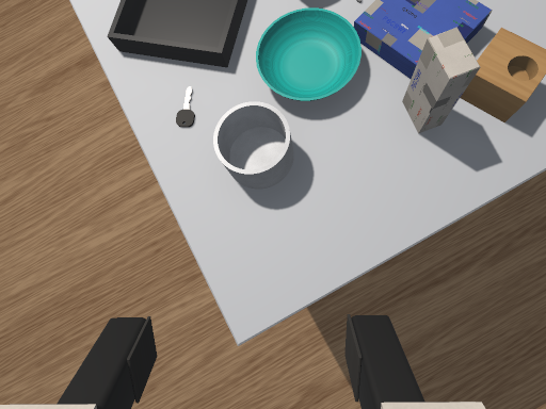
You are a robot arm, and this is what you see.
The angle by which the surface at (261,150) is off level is 0°.
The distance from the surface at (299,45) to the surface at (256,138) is 13.6 centimetres.
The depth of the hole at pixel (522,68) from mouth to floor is 1.9 centimetres.
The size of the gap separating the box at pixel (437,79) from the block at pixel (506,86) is 2.9 centimetres.
